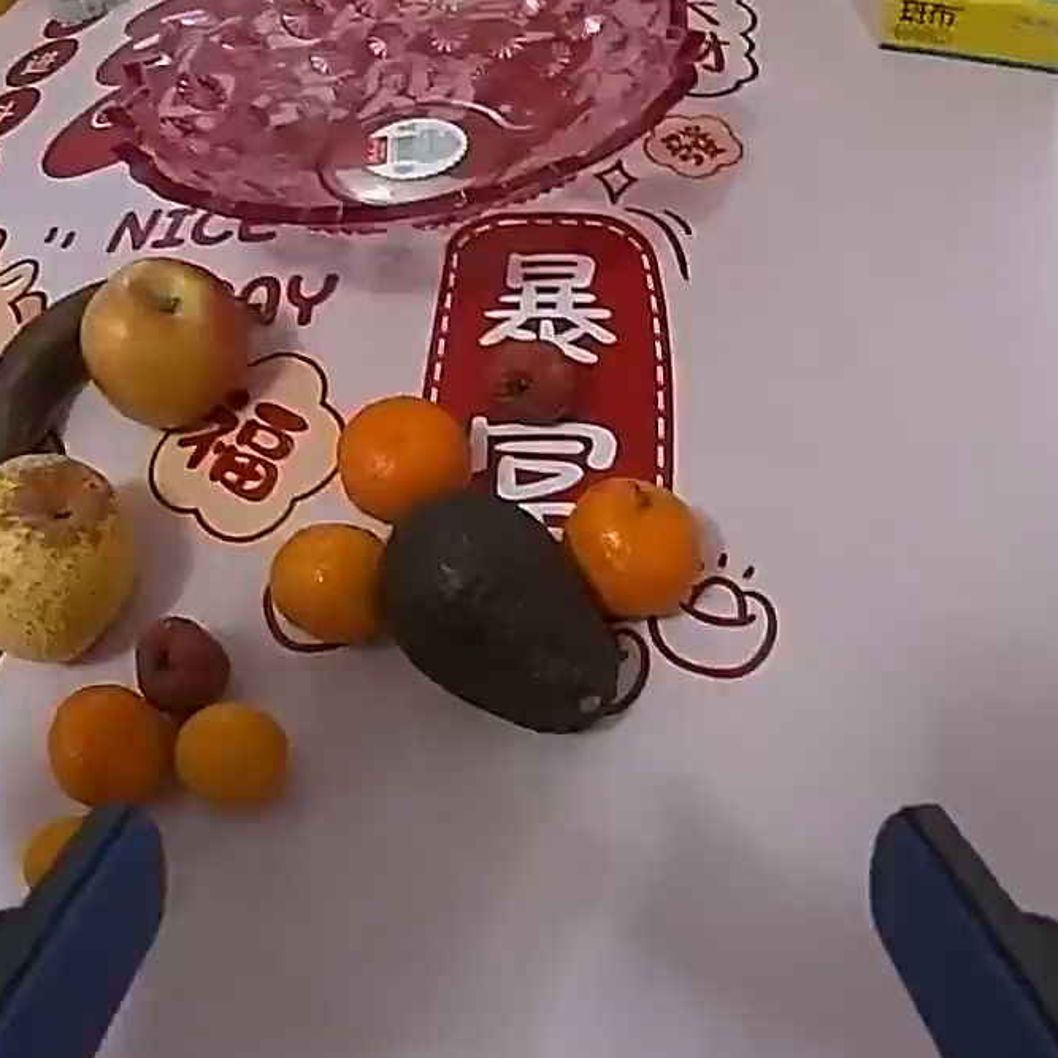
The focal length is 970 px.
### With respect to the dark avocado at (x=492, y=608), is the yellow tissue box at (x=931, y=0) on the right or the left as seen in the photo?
right

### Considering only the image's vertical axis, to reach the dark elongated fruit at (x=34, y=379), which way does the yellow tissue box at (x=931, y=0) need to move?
down

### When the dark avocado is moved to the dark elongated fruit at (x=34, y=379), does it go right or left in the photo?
left

